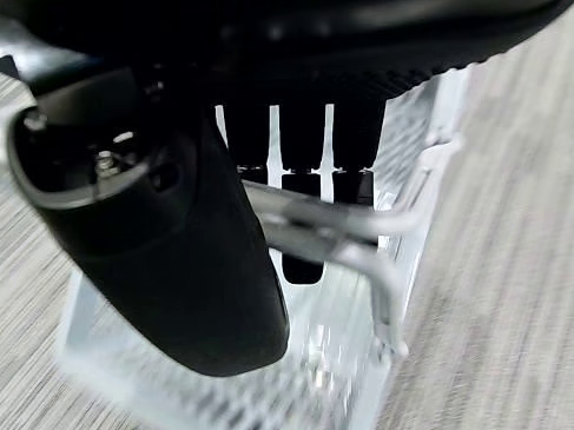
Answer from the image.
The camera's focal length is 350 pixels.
* **depth to the point at (x=547, y=83):** 908 mm
* **extra camera distance the point at (x=559, y=146) compared to the point at (x=494, y=357):** 206 mm
* **deeper of the point at (x=488, y=229) and the point at (x=543, y=40):** The point at (x=543, y=40)
* **sensor-to-point at (x=224, y=332) distance:** 83 mm
* **distance from camera to the point at (x=113, y=280):** 62 mm
* **range the point at (x=547, y=83) to the point at (x=543, y=40):** 168 mm
* **d(the point at (x=494, y=357), the point at (x=559, y=146)):** 513 mm
* **measured distance the point at (x=488, y=229) to the point at (x=224, y=332):** 758 mm
